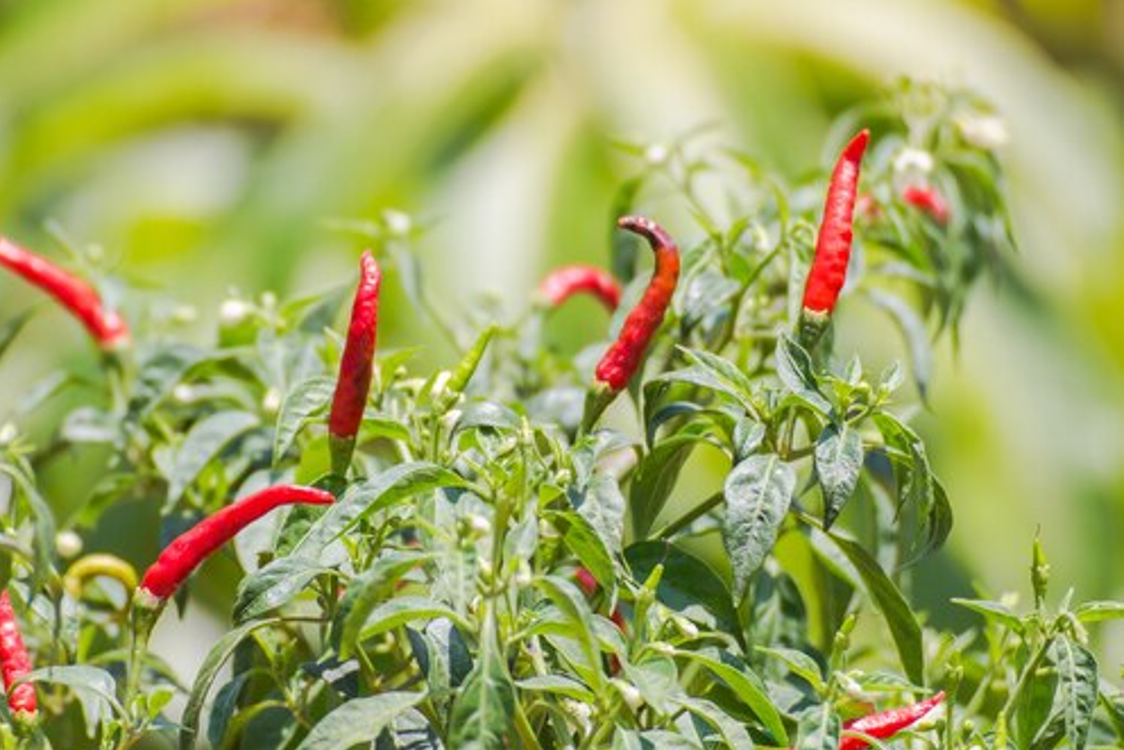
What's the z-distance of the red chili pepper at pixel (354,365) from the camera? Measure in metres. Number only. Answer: 0.774
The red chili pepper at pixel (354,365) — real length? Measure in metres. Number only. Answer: 0.057
